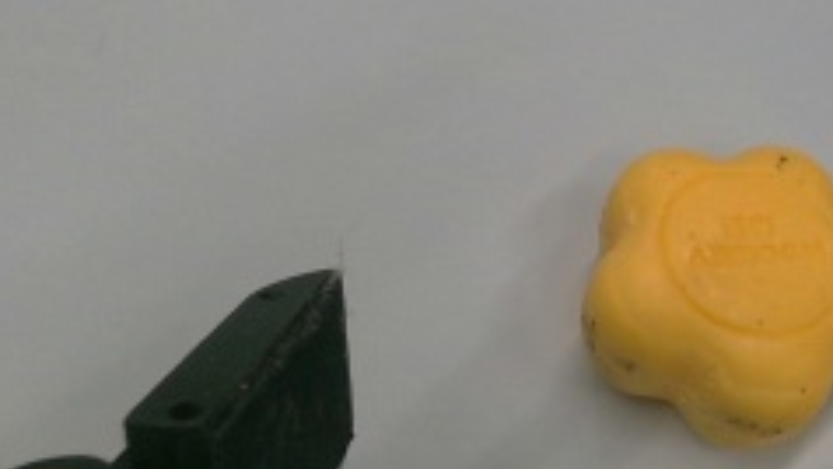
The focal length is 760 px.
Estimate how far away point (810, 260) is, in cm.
15.0
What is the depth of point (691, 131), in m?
0.209
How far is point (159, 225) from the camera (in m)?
0.185
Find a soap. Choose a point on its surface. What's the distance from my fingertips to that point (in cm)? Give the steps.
Where the fingertips would meet: at (597, 323), depth ≈ 11.4 cm
Soap: at (736, 288), depth ≈ 14.6 cm
Ahead = object depth - fingertip depth = 14.6 - 11.4 = 3.2 cm
Right of the fingertips ≈ 3.0 cm
Down from the fingertips ≈ -0.5 cm
Distance = √(ahead² + right² + down²) = √(3.2² + 3.0² + (-0.5)²) = 4.4 cm
